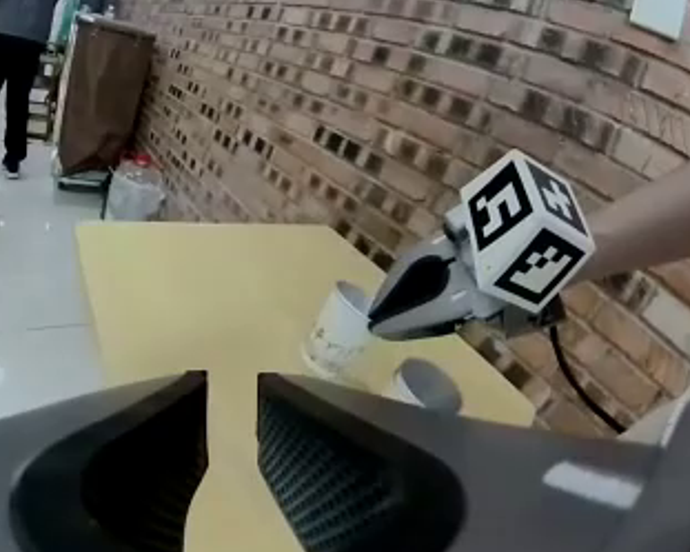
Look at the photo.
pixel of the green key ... No green key in this image.
pixel 282,127 z-depth ... 93.8 cm.
the person at 21,36 z-depth ... 89.1 cm.
pixel 163,400 camera depth ... 8.8 cm.
